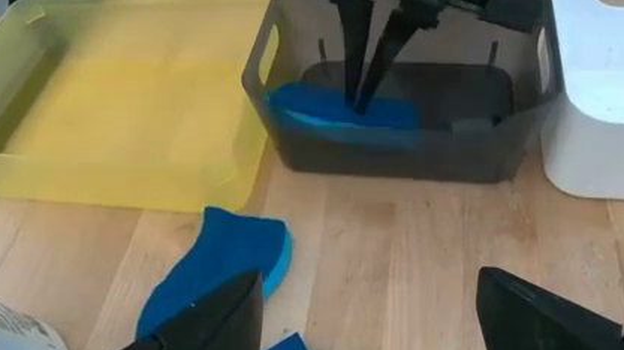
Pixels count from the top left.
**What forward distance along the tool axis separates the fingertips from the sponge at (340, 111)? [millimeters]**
243 millimeters.

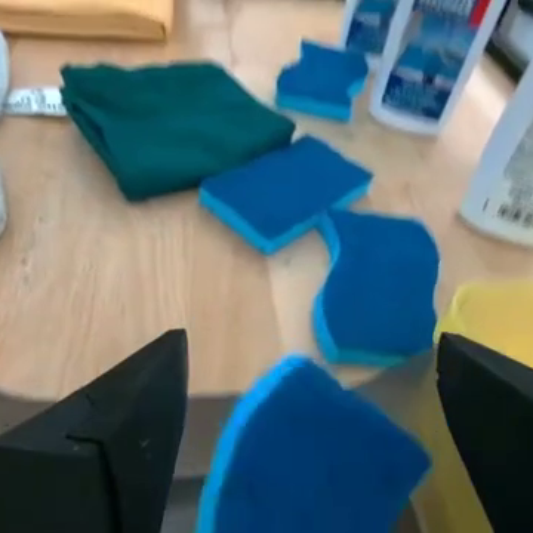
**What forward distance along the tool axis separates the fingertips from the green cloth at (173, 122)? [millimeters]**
244 millimeters.

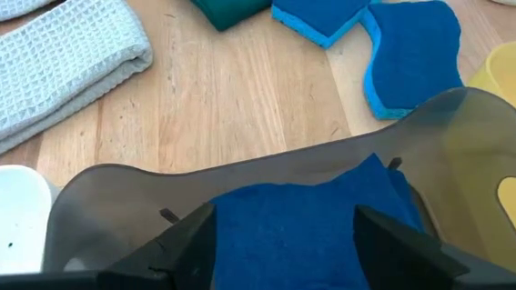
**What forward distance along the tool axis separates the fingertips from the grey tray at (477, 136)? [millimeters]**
38 millimeters.

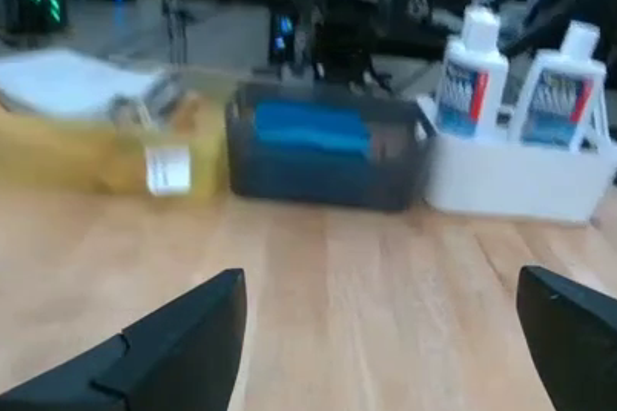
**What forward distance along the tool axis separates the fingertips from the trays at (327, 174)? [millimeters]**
345 millimeters.

